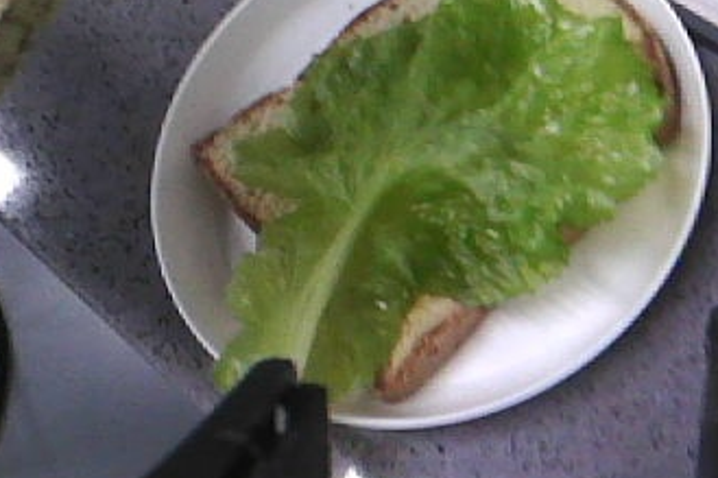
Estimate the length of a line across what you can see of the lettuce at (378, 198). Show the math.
Actual span ≈ 13.9 cm
Endpoints: (230, 285), (636, 50)
Span in pixels = √((636 − 230)² + (285 − 50)²) = 469 px
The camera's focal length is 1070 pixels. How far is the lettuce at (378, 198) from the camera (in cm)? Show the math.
Depth = focal length × actual span ÷ span in pixels = 1070 × 13.9 ÷ 469 = 31.7 cm
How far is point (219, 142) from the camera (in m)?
0.361
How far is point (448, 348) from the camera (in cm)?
31.7
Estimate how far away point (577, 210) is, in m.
0.294
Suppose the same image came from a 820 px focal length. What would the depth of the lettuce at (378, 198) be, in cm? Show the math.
Depth = focal length × actual span ÷ span in pixels = 820 × 13.9 ÷ 469 = 24.3 cm
